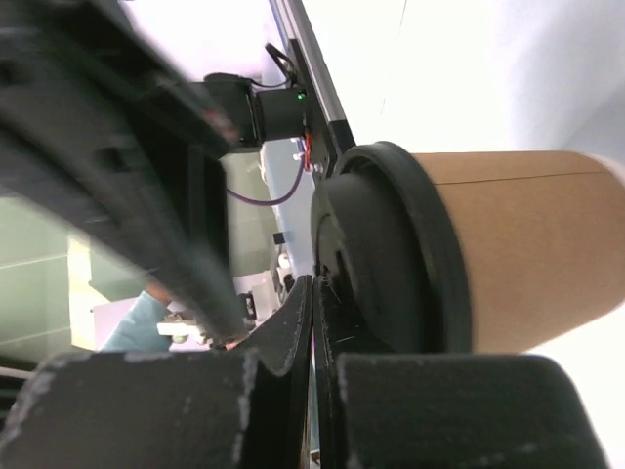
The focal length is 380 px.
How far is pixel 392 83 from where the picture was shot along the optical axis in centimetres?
28.2

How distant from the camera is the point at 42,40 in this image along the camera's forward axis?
0.103 metres

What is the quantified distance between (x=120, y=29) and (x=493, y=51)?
161 millimetres

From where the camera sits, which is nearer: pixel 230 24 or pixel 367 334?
pixel 367 334

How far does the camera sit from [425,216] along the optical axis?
0.332 ft

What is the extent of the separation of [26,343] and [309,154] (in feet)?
8.658

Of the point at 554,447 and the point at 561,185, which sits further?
the point at 561,185

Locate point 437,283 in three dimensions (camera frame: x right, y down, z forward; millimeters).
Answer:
(31, 12, 98)

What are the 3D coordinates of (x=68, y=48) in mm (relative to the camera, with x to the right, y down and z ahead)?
(-74, -56, 112)

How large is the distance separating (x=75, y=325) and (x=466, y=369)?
268.6 cm

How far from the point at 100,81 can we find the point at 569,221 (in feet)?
0.512

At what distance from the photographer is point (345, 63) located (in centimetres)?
36.2

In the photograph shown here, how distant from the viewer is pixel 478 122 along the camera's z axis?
0.201 m

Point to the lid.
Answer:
(391, 244)

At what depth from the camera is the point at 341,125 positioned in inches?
15.79

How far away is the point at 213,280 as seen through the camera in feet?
0.487

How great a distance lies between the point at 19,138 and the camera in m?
0.113

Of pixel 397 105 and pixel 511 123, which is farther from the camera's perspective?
pixel 397 105
